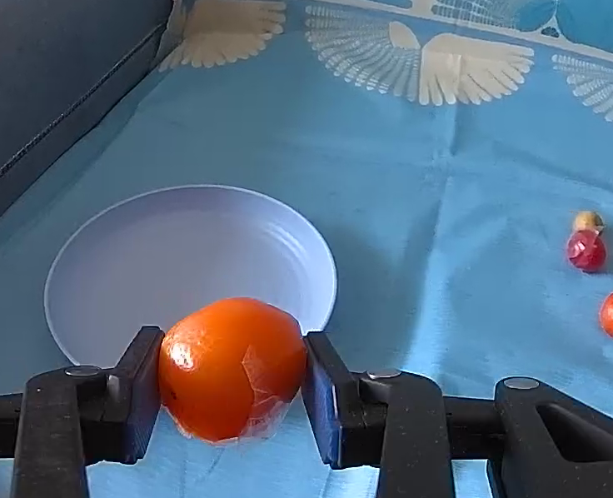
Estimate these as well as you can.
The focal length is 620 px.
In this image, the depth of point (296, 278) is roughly 439 millimetres.
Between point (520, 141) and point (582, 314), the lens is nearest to point (582, 314).
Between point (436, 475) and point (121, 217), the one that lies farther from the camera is point (121, 217).
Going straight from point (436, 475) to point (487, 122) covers 563 millimetres.
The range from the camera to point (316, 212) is 503 millimetres.
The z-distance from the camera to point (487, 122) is 589 millimetres.
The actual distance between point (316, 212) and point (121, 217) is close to 154 millimetres.
